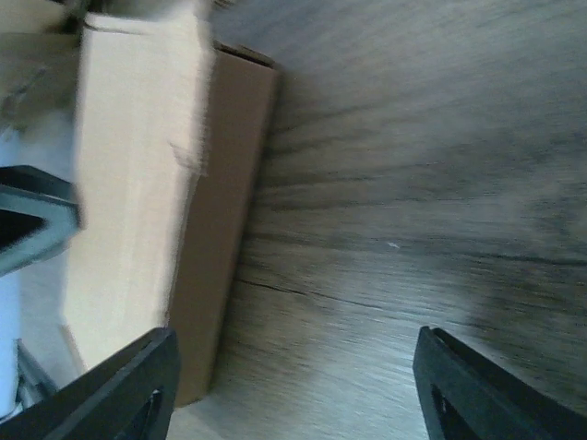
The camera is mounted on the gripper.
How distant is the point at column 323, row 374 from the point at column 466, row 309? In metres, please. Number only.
0.064
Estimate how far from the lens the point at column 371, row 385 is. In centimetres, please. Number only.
12.7
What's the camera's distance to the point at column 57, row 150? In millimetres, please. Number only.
419
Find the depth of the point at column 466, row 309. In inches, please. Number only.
4.1
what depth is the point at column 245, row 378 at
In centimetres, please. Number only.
17.6
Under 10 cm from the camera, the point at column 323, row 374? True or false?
false
